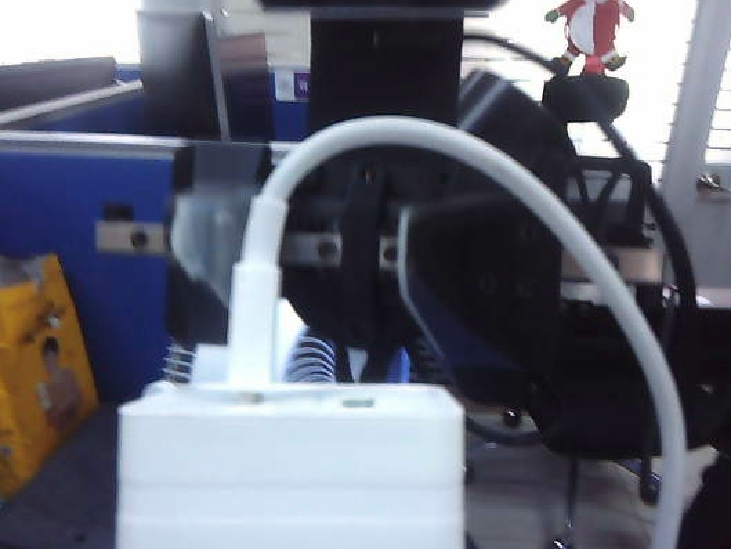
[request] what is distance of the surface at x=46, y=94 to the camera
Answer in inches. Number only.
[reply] 45.6
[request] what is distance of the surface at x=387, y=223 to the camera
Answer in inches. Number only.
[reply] 7.5
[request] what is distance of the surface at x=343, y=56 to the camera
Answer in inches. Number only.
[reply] 7.7
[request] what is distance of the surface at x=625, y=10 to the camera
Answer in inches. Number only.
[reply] 70.1
